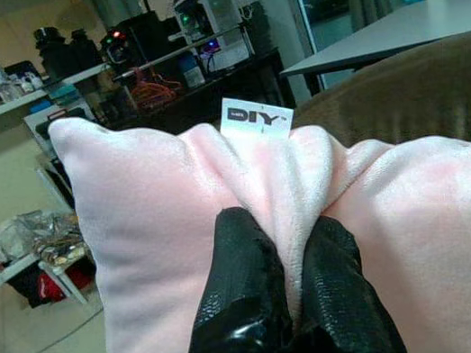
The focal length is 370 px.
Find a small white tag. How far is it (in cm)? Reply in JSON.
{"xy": [245, 118], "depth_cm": 12.9}
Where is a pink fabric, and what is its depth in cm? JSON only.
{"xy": [441, 212], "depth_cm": 10.4}
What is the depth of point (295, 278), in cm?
7.2
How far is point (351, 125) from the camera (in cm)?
71.5
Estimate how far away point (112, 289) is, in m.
0.124
